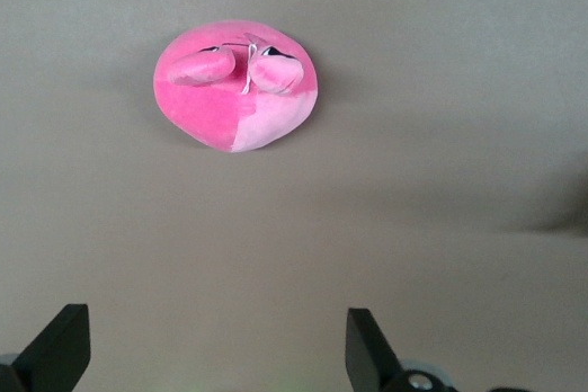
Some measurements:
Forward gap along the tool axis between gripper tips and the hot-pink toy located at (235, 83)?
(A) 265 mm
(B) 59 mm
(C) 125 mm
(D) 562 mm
A
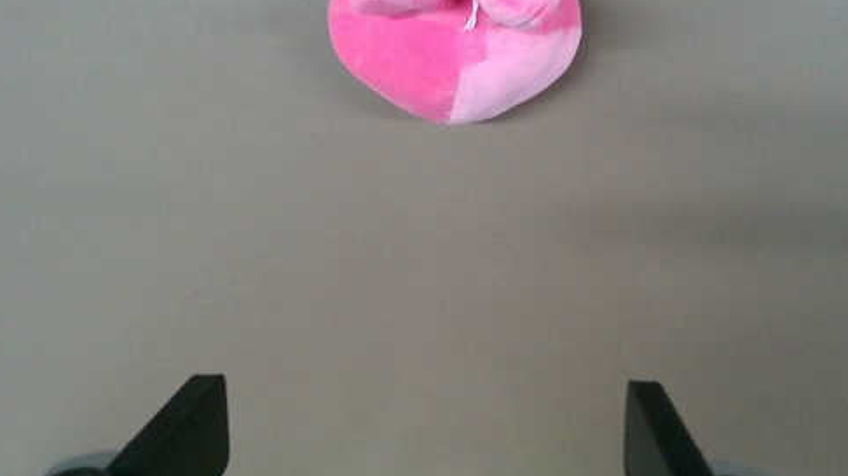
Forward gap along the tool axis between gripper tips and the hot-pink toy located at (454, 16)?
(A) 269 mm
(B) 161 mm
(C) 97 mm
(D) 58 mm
A
